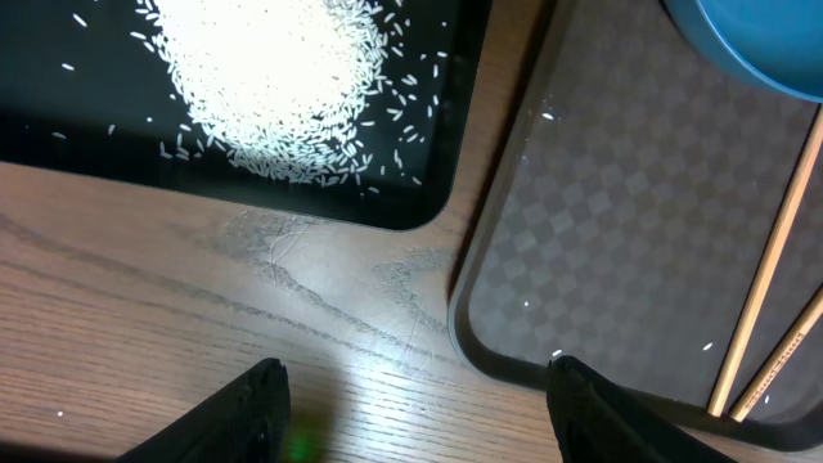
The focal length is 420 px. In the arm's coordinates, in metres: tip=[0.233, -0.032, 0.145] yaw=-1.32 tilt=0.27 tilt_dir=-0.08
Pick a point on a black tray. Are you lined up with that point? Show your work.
Black tray: at (55, 100)
Where the gripper would land: (389, 235)
Error right in the image ≈ -0.175 m
Error up in the image ≈ 0.074 m
Image right, in the arm's axes = (cos(yaw), sin(yaw)) = (cos(-1.32), sin(-1.32)) = (0.248, -0.969)
Image up, in the arm's axes = (-sin(yaw), cos(yaw)) = (0.969, 0.248)
Move = error right × image right + error up × image up = -0.175 × (0.248, -0.969) + 0.074 × (0.969, 0.248) = (0.028, 0.188) m
Goal = tip + move = (0.233, -0.032) + (0.028, 0.188) = (0.261, 0.156) m
Distance to move = √(0.028² + 0.188²) = 0.190 m
Lined up (within 0.02 m)? 0.190 ≥ 0.02, so no
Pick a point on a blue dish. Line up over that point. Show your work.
Blue dish: at (759, 36)
Where the gripper would land: (389, 235)
Error right in the image ≈ 0.208 m
Error up in the image ≈ 0.115 m
Image right, in the arm's axes = (cos(yaw), sin(yaw)) = (cos(-1.32), sin(-1.32)) = (0.248, -0.969)
Image up, in the arm's axes = (-sin(yaw), cos(yaw)) = (0.969, 0.248)
Move = error right × image right + error up × image up = 0.208 × (0.248, -0.969) + 0.115 × (0.969, 0.248) = (0.163, -0.173) m
Goal = tip + move = (0.233, -0.032) + (0.163, -0.173) = (0.396, -0.205) m
Distance to move = √(0.163² + (-0.173)²) = 0.238 m
Lined up before moving (within 0.02 m)? 0.238 ≥ 0.02, so no
